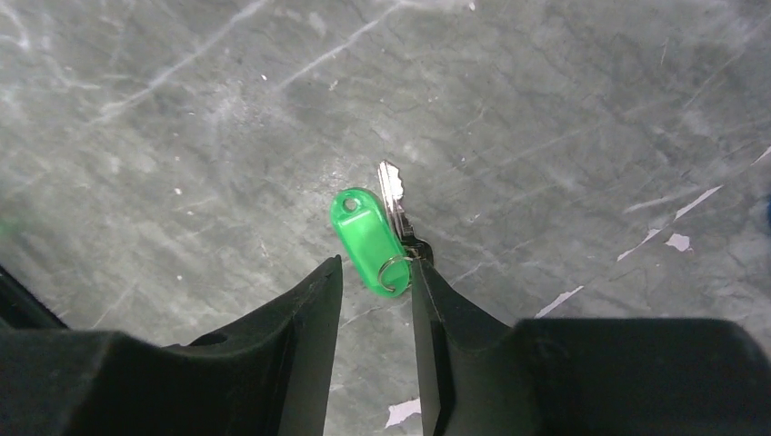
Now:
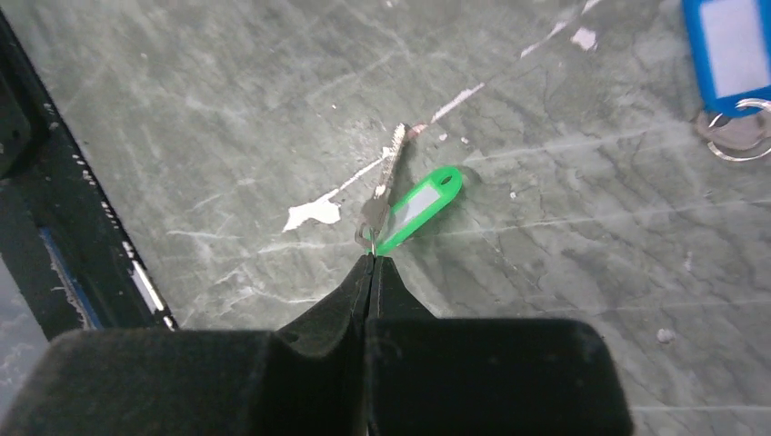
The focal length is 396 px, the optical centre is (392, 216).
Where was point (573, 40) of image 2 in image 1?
[668, 244]
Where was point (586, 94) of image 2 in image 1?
[687, 289]
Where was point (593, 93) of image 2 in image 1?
[693, 287]
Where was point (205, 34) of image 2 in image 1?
[253, 255]
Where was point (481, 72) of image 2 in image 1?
[578, 276]
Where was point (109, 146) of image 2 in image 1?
hidden
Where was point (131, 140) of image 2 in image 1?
hidden
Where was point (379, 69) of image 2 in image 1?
[468, 279]
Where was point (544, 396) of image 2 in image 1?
on the gripper
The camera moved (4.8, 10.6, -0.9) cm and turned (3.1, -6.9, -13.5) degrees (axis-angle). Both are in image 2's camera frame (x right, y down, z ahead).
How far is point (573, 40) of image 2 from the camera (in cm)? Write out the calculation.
Match in image 1: (668, 244)
Lens distortion: small
With the camera's turn undone = (668, 244) rotated by (-3.1, 6.9, 13.5) degrees = (730, 346)
Disparity in y = 346 − 40 = 306 px
Pixels from centre = 346 − 216 = 130 px
Depth = (focal length × move down − pixels from centre × move ahead) ÷ disparity = (396 × 10.6 − 130 × (-0.9)) ÷ 306 = (4197.6 − (-117)) ÷ 306 = 4314.6 ÷ 306 = 14.1 cm
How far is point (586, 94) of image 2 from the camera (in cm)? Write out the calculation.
Match in image 1: (687, 289)
Lens distortion: small
With the camera's turn undone = (687, 289) rotated by (-3.1, 6.9, 13.5) degrees = (742, 402)
Disparity in y = 402 − 94 = 308 px
Pixels from centre = 402 − 216 = 186 px
Depth = (focal length × move down − pixels from centre × move ahead) ÷ disparity = (396 × 10.6 − 186 × (-0.9)) ÷ 308 = (4197.6 − (-167.4)) ÷ 308 = 4365 ÷ 308 = 14.2 cm
